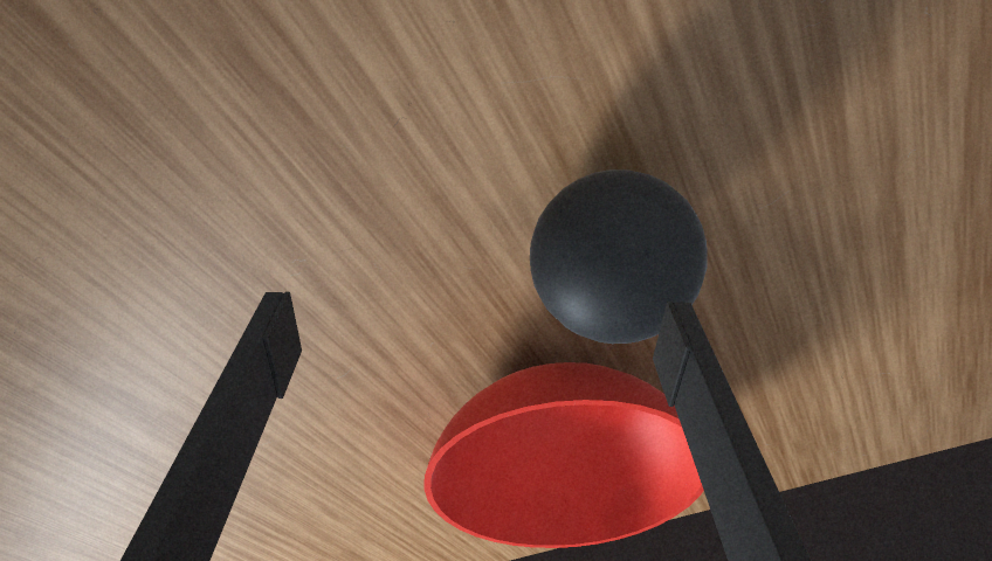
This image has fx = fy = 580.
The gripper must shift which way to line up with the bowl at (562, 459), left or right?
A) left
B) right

B

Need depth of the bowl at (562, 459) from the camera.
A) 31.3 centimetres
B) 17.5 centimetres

A

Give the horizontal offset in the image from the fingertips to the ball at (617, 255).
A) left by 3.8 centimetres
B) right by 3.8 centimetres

B

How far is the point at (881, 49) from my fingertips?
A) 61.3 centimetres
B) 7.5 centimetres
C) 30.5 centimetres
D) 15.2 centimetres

D

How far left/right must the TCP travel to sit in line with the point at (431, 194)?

left by 1.9 centimetres

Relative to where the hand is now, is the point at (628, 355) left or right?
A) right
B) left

A

